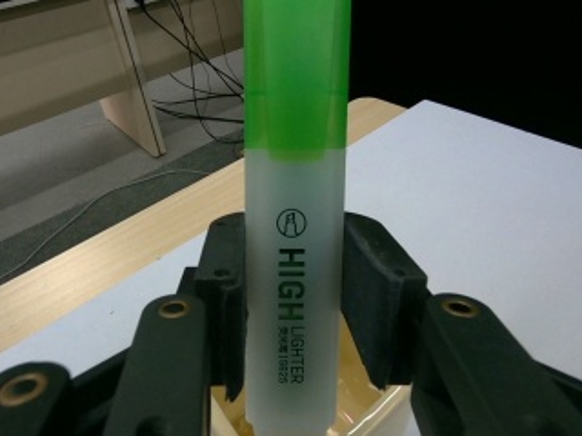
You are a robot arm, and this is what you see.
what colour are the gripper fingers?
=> The gripper fingers are black.
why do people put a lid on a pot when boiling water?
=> The lid traps heat and steam, so the water boils faster.
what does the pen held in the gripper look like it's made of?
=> Plastic
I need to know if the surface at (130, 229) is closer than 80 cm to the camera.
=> yep
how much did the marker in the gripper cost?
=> I can't tell its price from the photo.
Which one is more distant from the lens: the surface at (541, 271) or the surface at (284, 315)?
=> the surface at (541, 271)
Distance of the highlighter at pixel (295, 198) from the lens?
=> 8.4 cm
